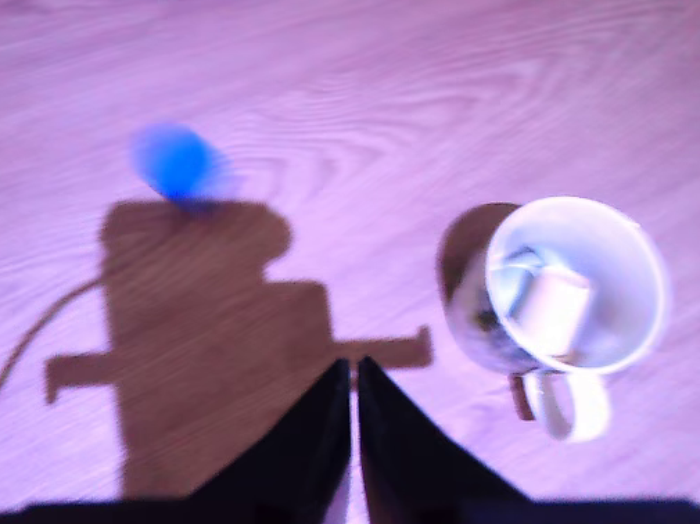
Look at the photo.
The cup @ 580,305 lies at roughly 328 mm from the camera.
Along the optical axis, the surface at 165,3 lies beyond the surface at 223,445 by 59 mm.
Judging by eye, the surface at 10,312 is 315 mm from the camera.
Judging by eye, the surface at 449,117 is 389 mm from the camera.
